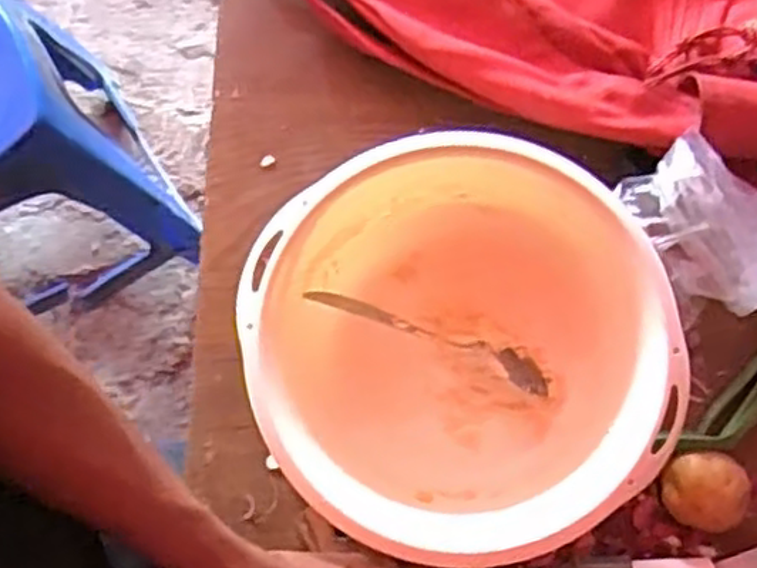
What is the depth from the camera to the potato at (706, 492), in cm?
57.2
